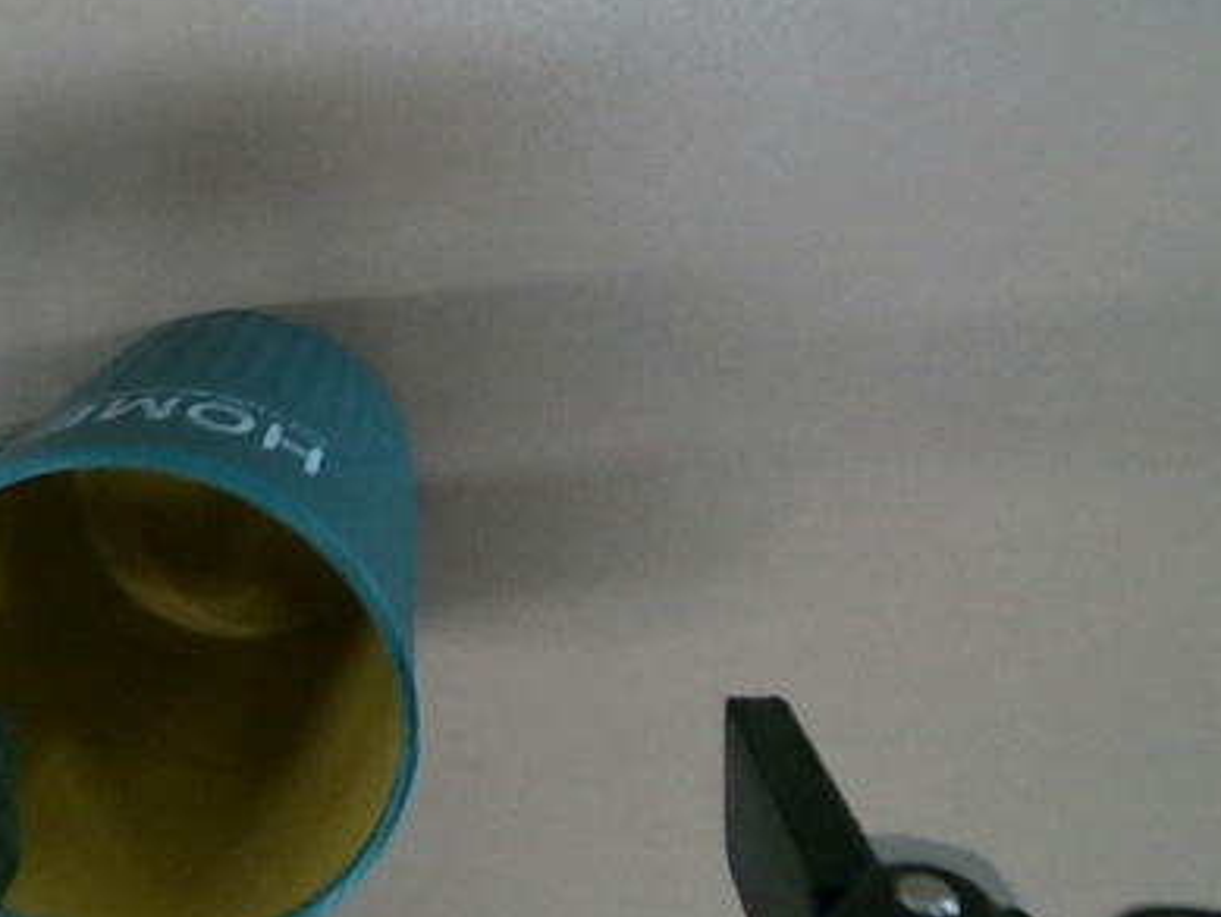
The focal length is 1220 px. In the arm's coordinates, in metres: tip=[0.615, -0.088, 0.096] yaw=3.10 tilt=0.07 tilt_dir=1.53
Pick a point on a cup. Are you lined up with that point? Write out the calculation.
Cup: at (167, 576)
Spot straight below the gripper: (375, 672)
Offset right in the image ≈ -0.051 m
Offset up in the image ≈ -0.024 m (measured in the arm's xy plane; from this camera angle, the point appears above the landing spot)
Image right, in the arm's axes = (cos(yaw), sin(yaw)) = (cos(3.10), sin(3.10)) = (-0.999, 0.042)
Image up, in the arm's axes = (-sin(yaw), cos(yaw)) = (-0.042, -0.999)
Move = offset right × image right + offset up × image up = -0.051 × (-0.999, 0.042) + (-0.024) × (-0.042, -0.999) = (0.052, 0.022) m
Target = tip + move = (0.615, -0.088) + (0.052, 0.022) = (0.667, -0.066) m
Length of the move = √(0.052² + 0.022²) = 0.056 m
Lined up (within 0.02 m)? 0.056 ≥ 0.02, so no
